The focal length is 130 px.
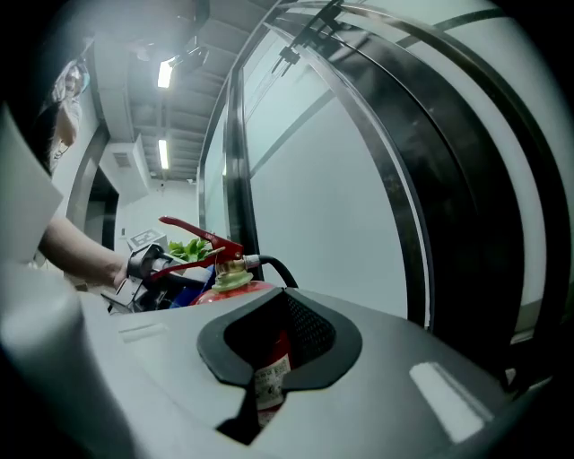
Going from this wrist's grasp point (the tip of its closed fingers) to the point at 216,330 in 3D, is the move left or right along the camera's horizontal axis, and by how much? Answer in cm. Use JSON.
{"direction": "left", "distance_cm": 2.8}

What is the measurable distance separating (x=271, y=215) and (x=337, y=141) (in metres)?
0.335

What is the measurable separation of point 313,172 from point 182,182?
425.4 cm

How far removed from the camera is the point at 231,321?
6.0cm

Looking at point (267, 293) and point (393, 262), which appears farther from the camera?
point (393, 262)

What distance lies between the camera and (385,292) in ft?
0.733

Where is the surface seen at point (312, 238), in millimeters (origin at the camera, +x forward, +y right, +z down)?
(366, 65, 31)

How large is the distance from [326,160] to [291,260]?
0.314m

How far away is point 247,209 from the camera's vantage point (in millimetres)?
660

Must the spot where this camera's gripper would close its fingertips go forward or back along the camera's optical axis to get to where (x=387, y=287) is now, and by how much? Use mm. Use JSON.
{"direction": "forward", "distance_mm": 115}

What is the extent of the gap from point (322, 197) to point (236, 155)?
27.05 inches

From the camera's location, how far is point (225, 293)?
118mm

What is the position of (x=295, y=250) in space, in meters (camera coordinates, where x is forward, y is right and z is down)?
(0.420, 0.021, 0.075)

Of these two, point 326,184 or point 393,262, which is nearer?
point 393,262

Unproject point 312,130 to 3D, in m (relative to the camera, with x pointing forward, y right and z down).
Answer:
(0.340, 0.068, -0.277)

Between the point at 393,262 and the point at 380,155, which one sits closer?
the point at 380,155

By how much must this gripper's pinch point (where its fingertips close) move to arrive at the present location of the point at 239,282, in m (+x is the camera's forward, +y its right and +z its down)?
(0.019, -0.043, 0.003)

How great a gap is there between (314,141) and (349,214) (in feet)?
0.749

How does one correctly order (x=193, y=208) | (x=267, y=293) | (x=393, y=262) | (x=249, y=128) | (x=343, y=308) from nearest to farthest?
(x=343, y=308)
(x=267, y=293)
(x=393, y=262)
(x=249, y=128)
(x=193, y=208)

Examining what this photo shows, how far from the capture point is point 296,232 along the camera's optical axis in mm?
412

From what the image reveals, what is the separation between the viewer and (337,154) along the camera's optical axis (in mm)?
291

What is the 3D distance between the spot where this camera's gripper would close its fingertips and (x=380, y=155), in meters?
0.215

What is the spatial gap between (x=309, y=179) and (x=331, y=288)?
0.972ft

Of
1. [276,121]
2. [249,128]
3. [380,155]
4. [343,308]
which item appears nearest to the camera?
[343,308]

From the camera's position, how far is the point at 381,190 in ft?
0.740

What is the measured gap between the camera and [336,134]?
0.939ft

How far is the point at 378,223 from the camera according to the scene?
0.234 meters
